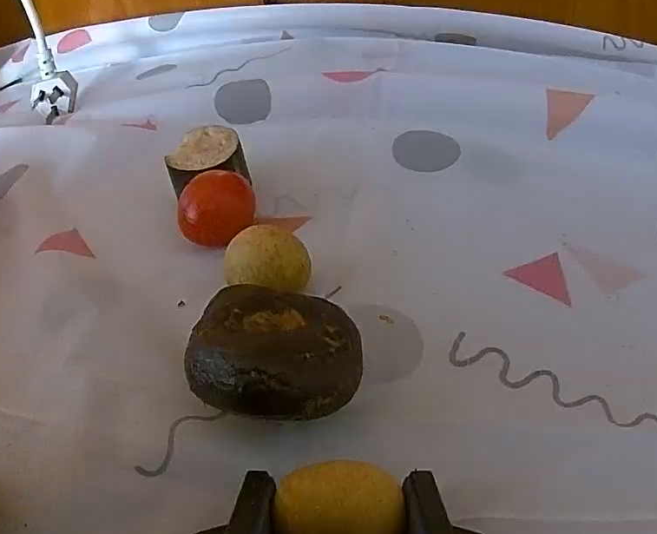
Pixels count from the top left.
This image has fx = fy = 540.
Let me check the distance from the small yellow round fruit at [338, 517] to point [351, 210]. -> ~0.134 m
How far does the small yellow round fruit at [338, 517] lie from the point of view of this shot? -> ~0.099 m
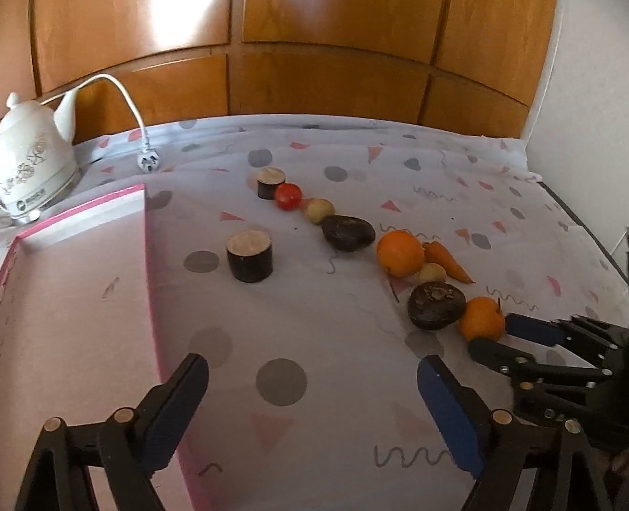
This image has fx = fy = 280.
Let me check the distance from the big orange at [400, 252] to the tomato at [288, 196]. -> ~0.128 m
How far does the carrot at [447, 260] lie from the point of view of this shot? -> ~0.246 m
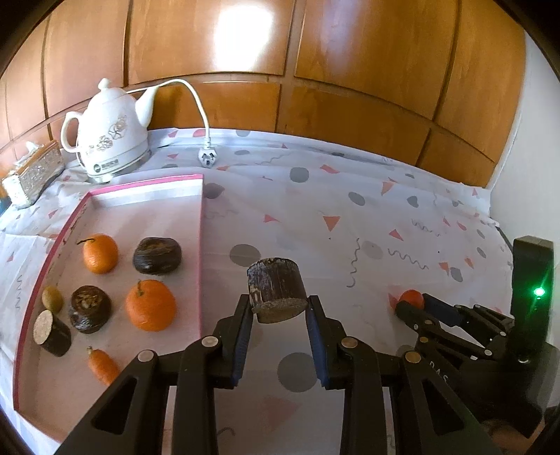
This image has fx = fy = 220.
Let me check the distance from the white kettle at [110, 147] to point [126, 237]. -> ~0.207 m
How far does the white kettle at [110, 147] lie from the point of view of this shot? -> ~0.260 m
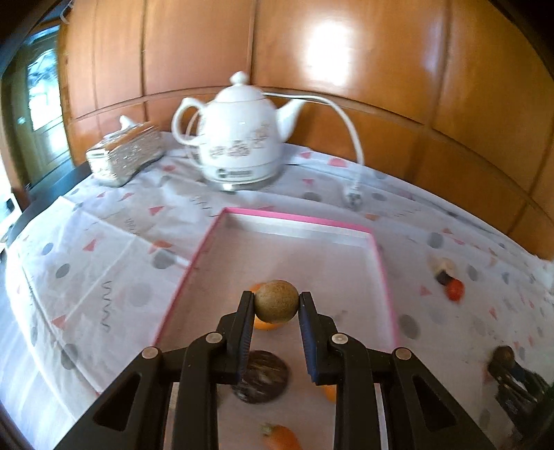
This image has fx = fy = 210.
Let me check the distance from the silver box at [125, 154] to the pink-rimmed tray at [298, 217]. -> ~0.390 m
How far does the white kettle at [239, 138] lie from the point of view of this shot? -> ~0.289 m
